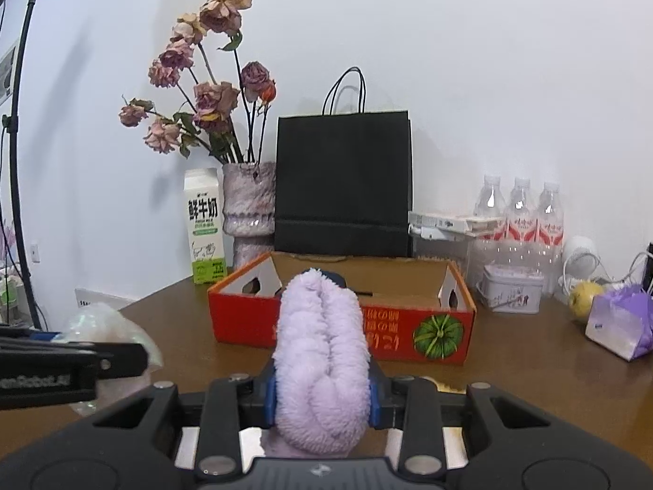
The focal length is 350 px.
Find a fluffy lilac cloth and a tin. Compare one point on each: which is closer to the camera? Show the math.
Fluffy lilac cloth: pixel (319, 359), depth ≈ 11.0 cm
Tin: pixel (511, 288), depth ≈ 52.4 cm
Comparison: 11.0 < 52.4
Answer: fluffy lilac cloth
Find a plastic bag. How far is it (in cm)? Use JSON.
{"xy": [104, 330], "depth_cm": 15.8}
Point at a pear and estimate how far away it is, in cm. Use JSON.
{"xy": [584, 295], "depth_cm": 44.8}
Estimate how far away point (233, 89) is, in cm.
53.9
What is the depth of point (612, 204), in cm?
52.6
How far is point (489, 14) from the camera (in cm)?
50.1
